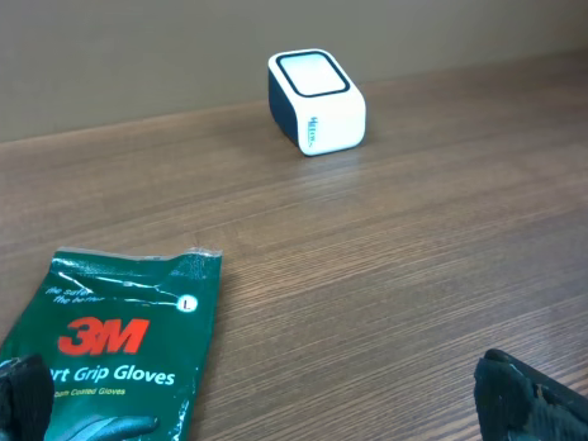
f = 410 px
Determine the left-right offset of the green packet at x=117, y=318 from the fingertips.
Estimate: 0.10 m to the left.
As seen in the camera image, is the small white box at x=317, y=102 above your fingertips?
Yes.
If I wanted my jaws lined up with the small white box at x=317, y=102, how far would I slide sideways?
That's 0.06 m to the right.
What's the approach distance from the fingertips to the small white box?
0.41 m from the fingertips.
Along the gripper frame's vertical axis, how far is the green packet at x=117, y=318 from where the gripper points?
The gripper should go 0.11 m down.
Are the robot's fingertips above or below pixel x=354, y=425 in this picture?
In the picture, the robot's fingertips are above pixel x=354, y=425.
